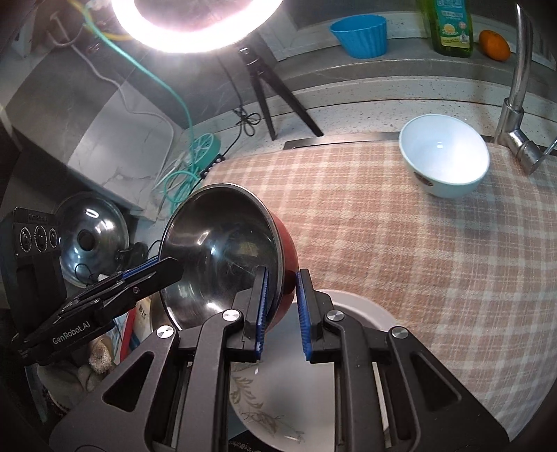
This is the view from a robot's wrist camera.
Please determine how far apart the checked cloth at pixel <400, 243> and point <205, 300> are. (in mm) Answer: approximately 204 millimetres
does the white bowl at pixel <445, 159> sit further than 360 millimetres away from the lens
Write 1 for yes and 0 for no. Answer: 0
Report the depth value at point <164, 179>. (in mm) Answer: approximately 474 millimetres
